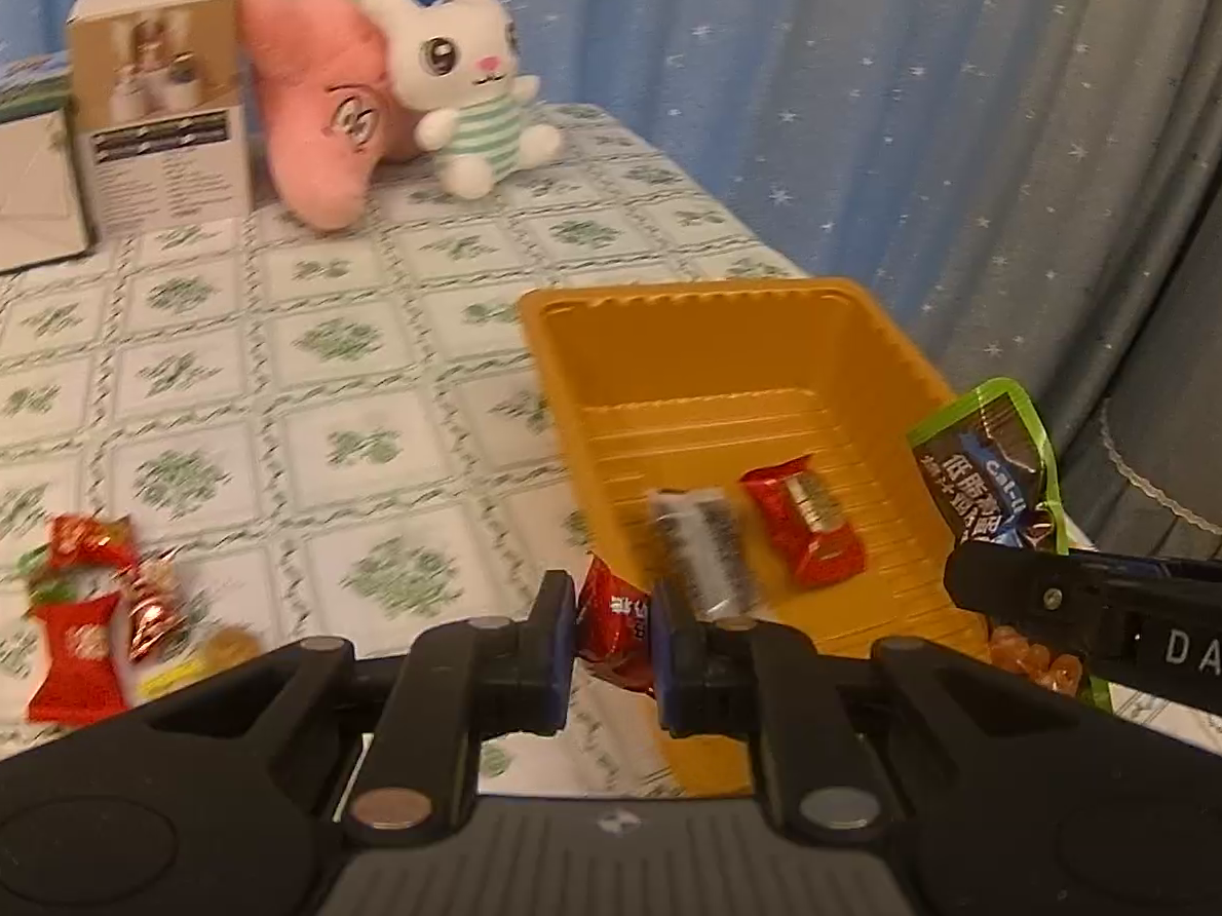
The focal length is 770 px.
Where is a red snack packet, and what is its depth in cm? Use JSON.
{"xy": [816, 539], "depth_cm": 34.7}
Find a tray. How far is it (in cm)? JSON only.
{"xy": [685, 386], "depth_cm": 45.1}
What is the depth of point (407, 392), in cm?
42.6
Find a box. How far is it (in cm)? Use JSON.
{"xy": [154, 47], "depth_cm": 43.8}
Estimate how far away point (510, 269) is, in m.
0.532
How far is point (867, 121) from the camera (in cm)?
92.3
